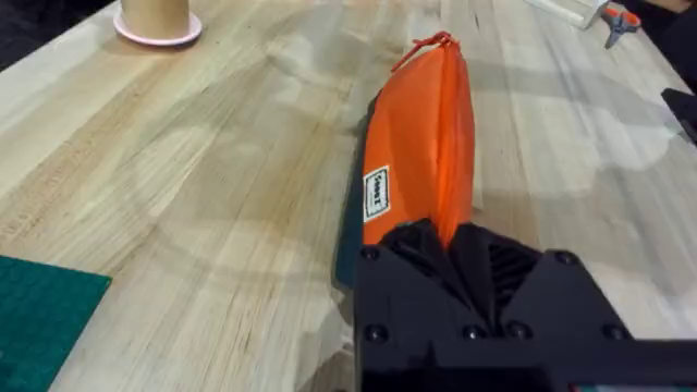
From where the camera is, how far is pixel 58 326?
0.657 ft

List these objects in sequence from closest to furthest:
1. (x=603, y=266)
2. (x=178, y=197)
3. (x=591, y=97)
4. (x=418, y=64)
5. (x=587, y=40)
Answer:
(x=178, y=197) < (x=418, y=64) < (x=603, y=266) < (x=591, y=97) < (x=587, y=40)

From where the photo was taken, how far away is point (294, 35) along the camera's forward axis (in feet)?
1.496

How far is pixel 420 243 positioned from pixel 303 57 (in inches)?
13.04

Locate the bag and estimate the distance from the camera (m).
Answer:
(419, 142), 0.233 m

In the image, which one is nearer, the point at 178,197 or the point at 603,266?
the point at 178,197

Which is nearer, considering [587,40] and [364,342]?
[364,342]

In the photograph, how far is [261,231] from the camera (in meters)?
0.268

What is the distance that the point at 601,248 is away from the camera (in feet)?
1.078

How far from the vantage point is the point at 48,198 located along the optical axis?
25.0cm

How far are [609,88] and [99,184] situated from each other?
0.613m

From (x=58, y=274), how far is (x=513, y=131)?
40.8cm

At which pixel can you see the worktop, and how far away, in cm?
[163, 186], 27.5 cm

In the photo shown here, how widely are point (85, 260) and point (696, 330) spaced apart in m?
0.417

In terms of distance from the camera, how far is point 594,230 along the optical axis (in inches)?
13.44

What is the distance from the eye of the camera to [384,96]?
0.306m

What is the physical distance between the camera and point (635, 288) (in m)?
0.307

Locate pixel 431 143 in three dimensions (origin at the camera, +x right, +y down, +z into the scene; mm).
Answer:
(49, -32, 225)

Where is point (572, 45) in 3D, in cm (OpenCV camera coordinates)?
(35.8, -24.4, 62.6)
